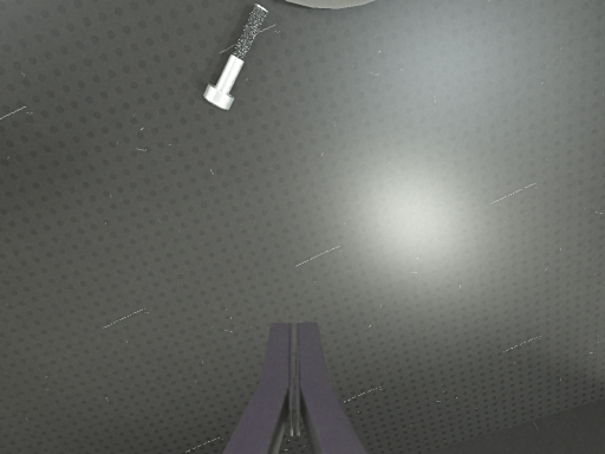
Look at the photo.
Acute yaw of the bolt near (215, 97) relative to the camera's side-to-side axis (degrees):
60
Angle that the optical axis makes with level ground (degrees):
65
